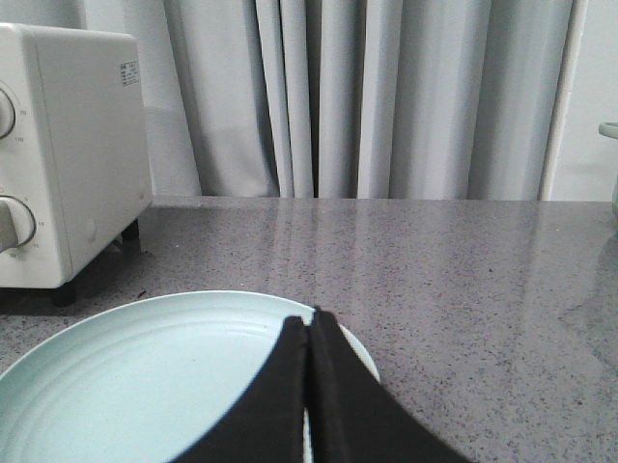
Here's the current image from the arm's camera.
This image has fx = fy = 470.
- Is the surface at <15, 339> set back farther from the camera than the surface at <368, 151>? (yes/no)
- no
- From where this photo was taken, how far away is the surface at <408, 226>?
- 562 millimeters
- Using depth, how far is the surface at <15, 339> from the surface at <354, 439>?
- 339 millimeters
